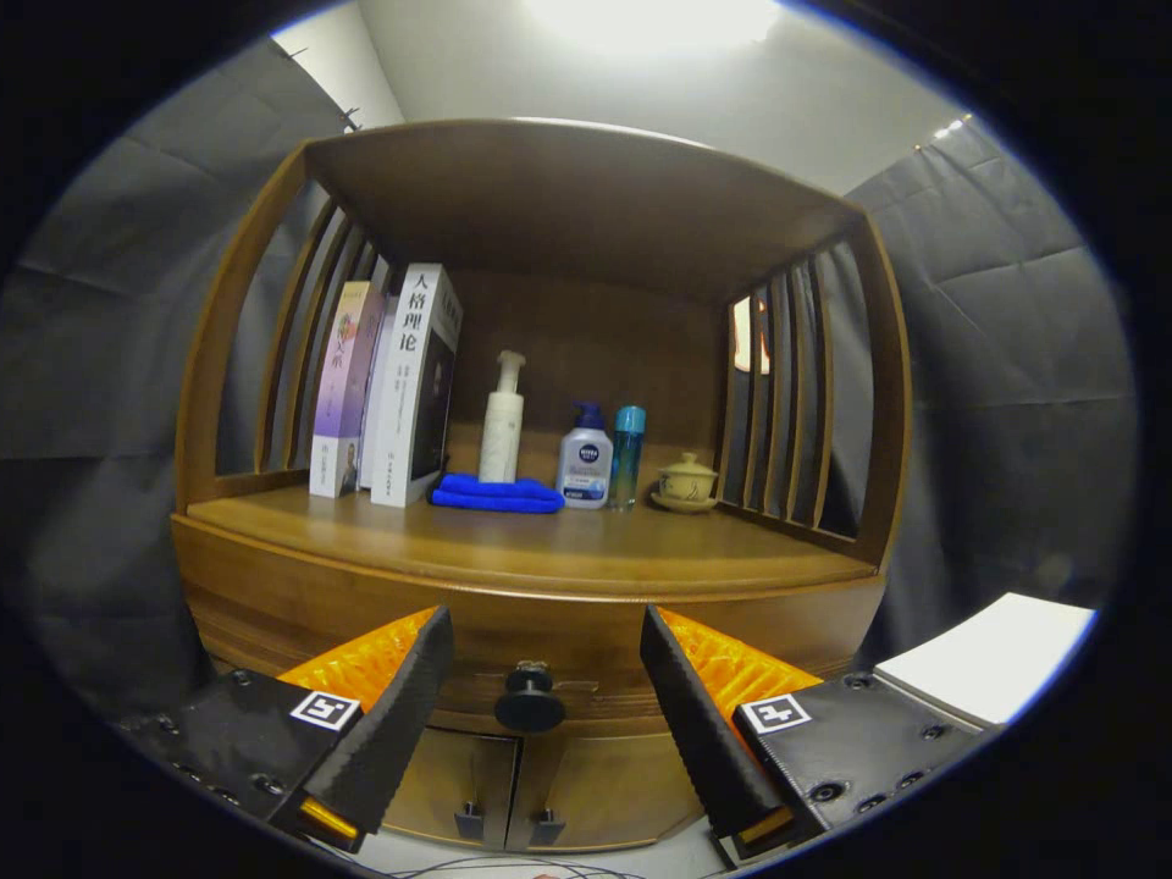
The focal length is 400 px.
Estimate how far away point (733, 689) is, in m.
0.085
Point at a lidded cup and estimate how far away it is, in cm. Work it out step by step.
Position in the image: (686, 481)
Opposite edges: (654, 482), (714, 482)
Size in pixels = 714 - 654 = 60 px
Real size ~ 7.7 cm
Distance from the camera = focal length * real size / size in pixels = 400 * 7.7 / 60 = 51.3 cm
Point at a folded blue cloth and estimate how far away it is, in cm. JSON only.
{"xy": [497, 493], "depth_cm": 39.1}
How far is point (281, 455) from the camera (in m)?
0.337
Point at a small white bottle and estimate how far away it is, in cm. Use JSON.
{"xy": [585, 462], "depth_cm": 45.1}
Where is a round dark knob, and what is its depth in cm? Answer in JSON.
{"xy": [529, 706], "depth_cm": 15.8}
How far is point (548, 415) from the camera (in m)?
0.559
